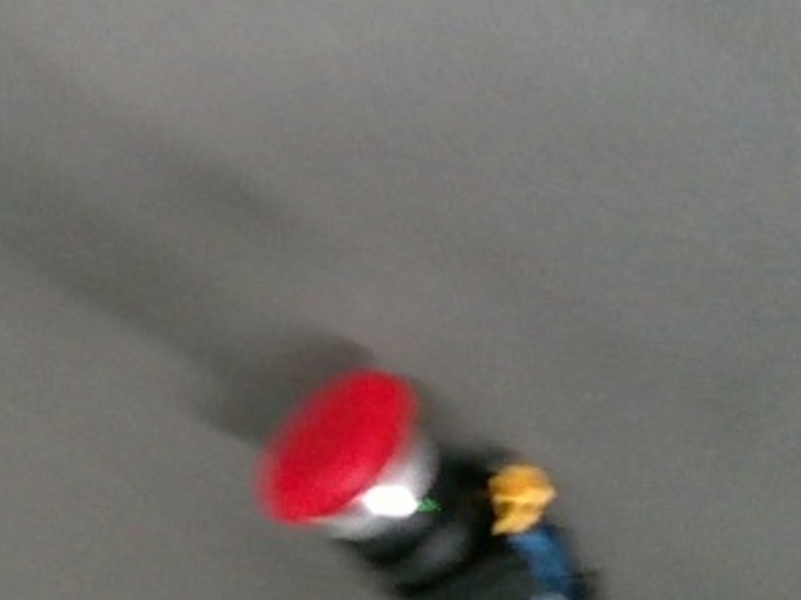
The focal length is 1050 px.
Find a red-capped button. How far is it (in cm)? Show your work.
Pixel: (336, 444)
Edge pixels: (269, 512), (401, 380)
Size in pixels = sqrt((401 - 269)^2 + (512 - 380)^2) = 187 px
Physical size: about 3.9 cm
Depth = focal length * physical size / size in pixels = 1050 * 3.9 / 187 = 21.9 cm
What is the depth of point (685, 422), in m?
0.221
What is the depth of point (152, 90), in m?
0.210
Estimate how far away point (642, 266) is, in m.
0.207
